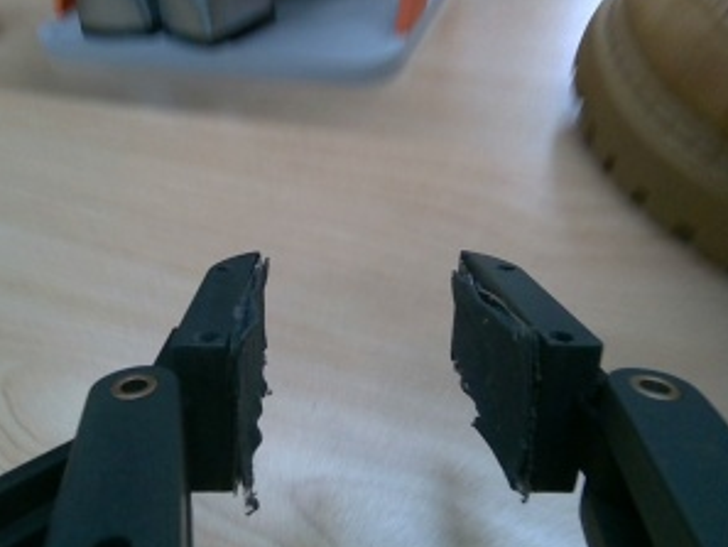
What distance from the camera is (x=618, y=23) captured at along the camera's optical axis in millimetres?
196

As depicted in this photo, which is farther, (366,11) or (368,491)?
(366,11)

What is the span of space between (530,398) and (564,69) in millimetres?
222

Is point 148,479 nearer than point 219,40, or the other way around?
point 148,479

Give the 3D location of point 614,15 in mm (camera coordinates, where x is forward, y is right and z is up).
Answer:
(202, 91, 95)

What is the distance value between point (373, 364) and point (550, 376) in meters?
0.084

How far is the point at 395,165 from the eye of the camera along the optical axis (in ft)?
0.709

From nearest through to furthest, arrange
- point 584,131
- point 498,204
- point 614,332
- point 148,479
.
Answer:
point 148,479 < point 614,332 < point 498,204 < point 584,131

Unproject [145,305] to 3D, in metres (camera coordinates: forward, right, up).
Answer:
(0.175, -0.074, -0.011)

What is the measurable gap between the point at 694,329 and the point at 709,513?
0.122m

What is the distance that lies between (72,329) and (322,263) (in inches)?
3.42

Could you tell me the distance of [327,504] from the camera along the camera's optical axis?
0.130 m

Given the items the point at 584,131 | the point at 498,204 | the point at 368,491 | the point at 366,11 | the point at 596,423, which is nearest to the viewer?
the point at 596,423

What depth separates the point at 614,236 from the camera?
7.20 inches

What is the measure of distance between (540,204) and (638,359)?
0.065 m

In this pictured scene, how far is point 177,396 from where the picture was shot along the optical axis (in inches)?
2.56

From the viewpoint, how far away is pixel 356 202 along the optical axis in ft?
0.665

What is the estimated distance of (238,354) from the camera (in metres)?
0.073

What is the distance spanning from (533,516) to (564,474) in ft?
0.179

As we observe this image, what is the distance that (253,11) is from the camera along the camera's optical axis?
0.928 ft

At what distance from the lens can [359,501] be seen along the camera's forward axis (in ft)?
0.427

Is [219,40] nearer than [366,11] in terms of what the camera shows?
Yes

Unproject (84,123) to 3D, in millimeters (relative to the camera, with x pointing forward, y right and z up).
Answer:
(258, -143, 77)
